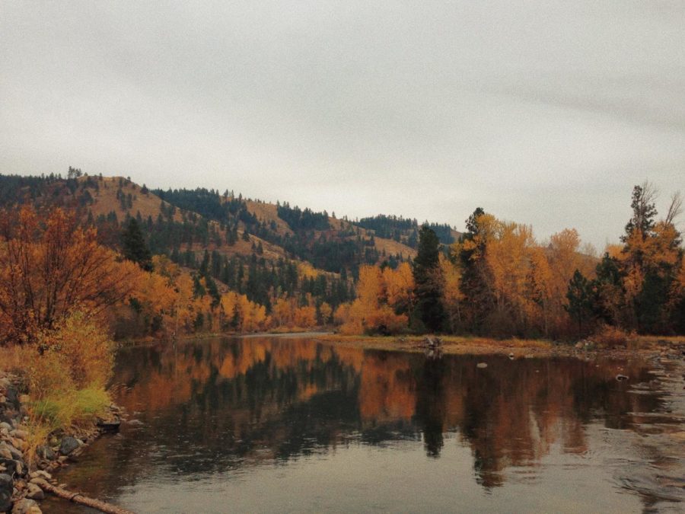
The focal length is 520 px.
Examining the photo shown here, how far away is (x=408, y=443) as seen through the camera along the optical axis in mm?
22625

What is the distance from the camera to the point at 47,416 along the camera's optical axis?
21047 mm

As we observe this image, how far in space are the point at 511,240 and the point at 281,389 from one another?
163 ft

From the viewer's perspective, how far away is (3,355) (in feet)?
77.5

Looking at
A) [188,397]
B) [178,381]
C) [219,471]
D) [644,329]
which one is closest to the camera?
[219,471]

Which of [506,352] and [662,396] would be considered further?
[506,352]

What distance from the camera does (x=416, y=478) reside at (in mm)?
17812

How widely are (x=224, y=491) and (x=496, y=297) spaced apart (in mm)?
67321

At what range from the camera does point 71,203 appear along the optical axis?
2822 cm

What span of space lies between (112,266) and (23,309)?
10.0m

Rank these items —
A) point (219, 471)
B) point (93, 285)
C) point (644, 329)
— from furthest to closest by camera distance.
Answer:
point (644, 329) → point (93, 285) → point (219, 471)

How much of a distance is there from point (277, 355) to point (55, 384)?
50.9 m

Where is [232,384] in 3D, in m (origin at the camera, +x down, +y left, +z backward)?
(10.27, 8.83, -41.38)

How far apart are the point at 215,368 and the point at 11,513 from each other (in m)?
41.6

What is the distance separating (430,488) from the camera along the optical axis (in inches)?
662

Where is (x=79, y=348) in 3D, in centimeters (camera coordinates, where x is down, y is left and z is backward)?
(457, 1315, -2575)

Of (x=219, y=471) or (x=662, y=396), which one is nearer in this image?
(x=219, y=471)

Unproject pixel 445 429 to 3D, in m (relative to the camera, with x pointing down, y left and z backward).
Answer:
(8.36, -4.99, -24.94)

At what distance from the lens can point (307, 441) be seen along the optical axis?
23.1 metres

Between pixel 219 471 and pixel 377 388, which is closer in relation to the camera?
pixel 219 471

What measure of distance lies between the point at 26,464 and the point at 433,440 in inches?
617

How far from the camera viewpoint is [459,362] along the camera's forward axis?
180 ft

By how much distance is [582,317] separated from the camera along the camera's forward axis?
66.8m
